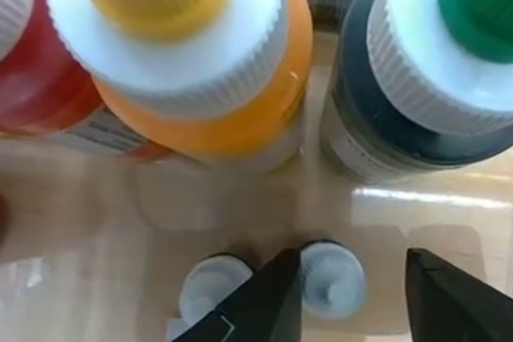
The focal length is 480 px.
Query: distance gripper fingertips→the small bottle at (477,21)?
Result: 7 centimeters away.
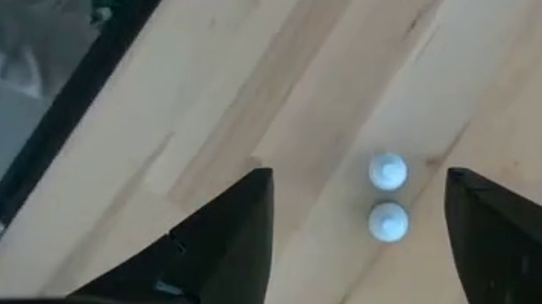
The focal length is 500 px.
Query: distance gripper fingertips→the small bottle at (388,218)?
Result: 12 centimeters away.
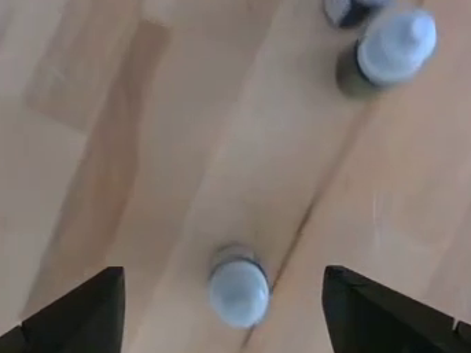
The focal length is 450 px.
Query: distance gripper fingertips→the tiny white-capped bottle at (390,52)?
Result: 8 centimeters away.
